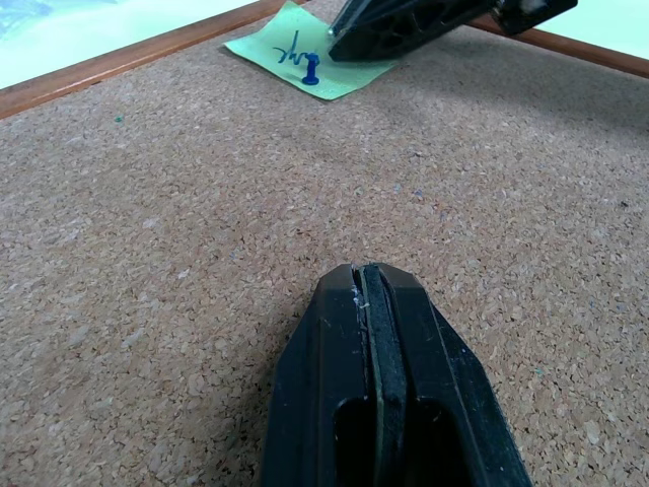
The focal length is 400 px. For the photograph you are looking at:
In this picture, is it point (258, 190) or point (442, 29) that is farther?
point (442, 29)

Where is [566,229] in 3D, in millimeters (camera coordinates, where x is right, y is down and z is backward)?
(78, -5, -128)

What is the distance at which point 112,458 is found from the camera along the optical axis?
3.16 inches

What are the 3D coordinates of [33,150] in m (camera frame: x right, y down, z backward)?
(-0.108, -0.035, -0.145)

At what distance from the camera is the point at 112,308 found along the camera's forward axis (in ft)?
0.34

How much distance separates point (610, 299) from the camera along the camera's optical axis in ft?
0.36

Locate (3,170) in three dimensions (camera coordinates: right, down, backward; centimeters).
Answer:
(-11.3, -2.6, -13.8)

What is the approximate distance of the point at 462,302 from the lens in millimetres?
108

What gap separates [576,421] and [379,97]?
0.14m

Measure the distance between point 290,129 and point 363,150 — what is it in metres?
0.03

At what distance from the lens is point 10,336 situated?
9.7 centimetres

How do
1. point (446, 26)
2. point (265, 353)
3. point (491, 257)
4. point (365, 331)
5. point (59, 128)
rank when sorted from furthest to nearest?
point (446, 26)
point (59, 128)
point (491, 257)
point (265, 353)
point (365, 331)

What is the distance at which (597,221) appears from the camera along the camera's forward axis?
0.430ft

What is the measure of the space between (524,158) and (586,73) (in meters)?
0.10

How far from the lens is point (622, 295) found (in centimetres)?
11.2

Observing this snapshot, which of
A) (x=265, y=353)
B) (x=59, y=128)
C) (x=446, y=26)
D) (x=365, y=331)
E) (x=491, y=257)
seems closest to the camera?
(x=365, y=331)

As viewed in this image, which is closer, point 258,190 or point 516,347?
point 516,347

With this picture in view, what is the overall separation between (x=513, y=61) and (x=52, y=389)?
0.785 ft

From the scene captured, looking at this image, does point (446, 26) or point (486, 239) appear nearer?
point (486, 239)

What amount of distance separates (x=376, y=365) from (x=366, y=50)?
0.17 metres

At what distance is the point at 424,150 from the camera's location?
153 millimetres

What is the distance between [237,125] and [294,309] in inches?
3.53

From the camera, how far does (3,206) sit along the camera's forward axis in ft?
0.41
